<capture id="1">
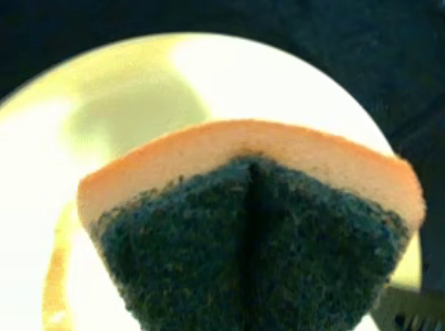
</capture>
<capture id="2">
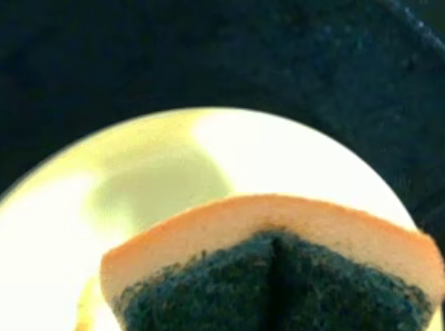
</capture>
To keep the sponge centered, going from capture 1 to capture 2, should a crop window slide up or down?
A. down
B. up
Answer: A
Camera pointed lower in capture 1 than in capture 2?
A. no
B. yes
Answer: B
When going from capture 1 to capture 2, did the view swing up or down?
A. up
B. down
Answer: A
